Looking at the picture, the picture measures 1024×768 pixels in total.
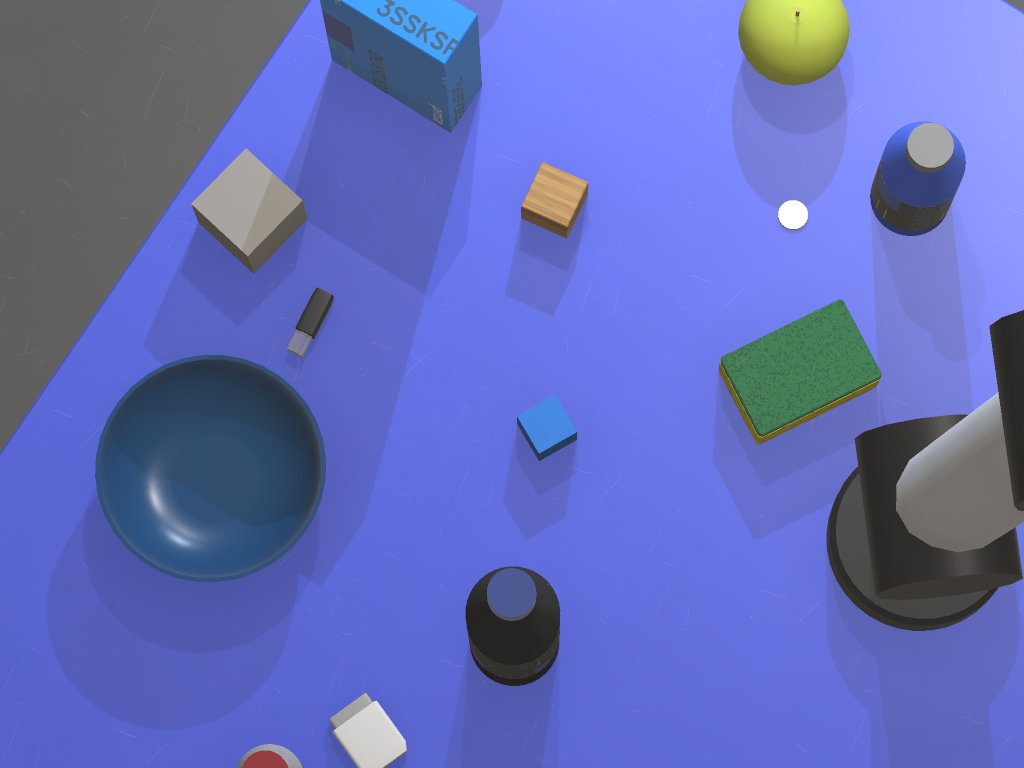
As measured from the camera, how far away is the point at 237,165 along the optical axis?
249.4 centimetres

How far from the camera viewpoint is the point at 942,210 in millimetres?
2485

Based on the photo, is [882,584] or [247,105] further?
[247,105]

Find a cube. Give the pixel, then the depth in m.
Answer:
[249, 211], 2.487 m

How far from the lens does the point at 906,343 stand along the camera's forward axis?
2520mm

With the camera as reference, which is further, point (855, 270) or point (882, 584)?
point (855, 270)

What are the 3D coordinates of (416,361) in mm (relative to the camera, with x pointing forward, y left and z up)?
(2520, 65, 15)

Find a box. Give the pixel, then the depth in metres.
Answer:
(410, 51), 2.407 metres

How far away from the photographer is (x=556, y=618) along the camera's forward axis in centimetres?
234.0

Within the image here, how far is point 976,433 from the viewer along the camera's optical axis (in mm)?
2146

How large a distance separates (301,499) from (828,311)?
37.4 cm

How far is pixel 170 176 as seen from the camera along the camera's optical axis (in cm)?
350.0

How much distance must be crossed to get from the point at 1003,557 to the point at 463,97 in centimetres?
49.4

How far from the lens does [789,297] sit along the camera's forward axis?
252.7cm

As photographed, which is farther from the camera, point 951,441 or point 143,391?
point 143,391

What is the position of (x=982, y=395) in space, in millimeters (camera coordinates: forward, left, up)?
(2512, -318, -8)

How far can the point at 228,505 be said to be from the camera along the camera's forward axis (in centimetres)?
249.8

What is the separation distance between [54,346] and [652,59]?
3.495ft

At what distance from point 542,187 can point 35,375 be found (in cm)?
107.0
